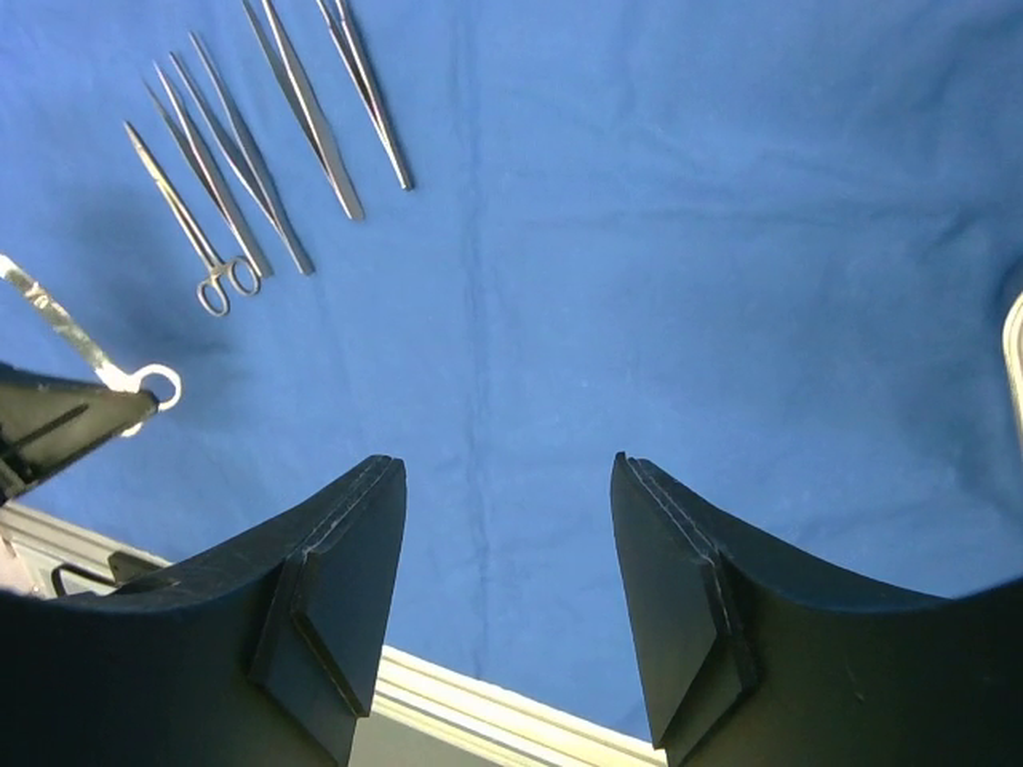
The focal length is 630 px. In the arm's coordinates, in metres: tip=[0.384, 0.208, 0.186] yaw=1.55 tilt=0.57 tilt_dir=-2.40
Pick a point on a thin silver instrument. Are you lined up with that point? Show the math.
Thin silver instrument: at (285, 64)
Where the gripper would land: (652, 268)
Error right in the image ≈ -0.196 m
Error up in the image ≈ 0.084 m
Image right, in the arm's axes = (cos(yaw), sin(yaw)) = (cos(1.55), sin(1.55)) = (0.021, 1.000)
Image up, in the arm's axes = (-sin(yaw), cos(yaw)) = (-1.000, 0.021)
Move = error right * image right + error up * image up = -0.196 * (0.021, 1.000) + 0.084 * (-1.000, 0.021) = (-0.088, -0.194) m
Goal = tip + move = (0.384, 0.208) + (-0.088, -0.194) = (0.296, 0.014) m
Length of the move = sqrt((-0.088)^2 + (-0.194)^2) = 0.213 m
Lined up (within 0.02 m)? 0.213 >= 0.02, so no
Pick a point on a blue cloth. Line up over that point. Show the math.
Blue cloth: at (705, 238)
Where the gripper would land: (652, 268)
Error right in the image ≈ 0.022 m
Error up in the image ≈ 0.016 m
Image right, in the arm's axes = (cos(yaw), sin(yaw)) = (cos(1.55), sin(1.55)) = (0.021, 1.000)
Image up, in the arm's axes = (-sin(yaw), cos(yaw)) = (-1.000, 0.021)
Move = error right * image right + error up * image up = 0.022 * (0.021, 1.000) + 0.016 * (-1.000, 0.021) = (-0.016, 0.022) m
Goal = tip + move = (0.384, 0.208) + (-0.016, 0.022) = (0.368, 0.230) m
Length of the move = sqrt((-0.016)^2 + 0.022^2) = 0.027 m
Lined up before moving (within 0.02 m)? 0.027 >= 0.02, so no
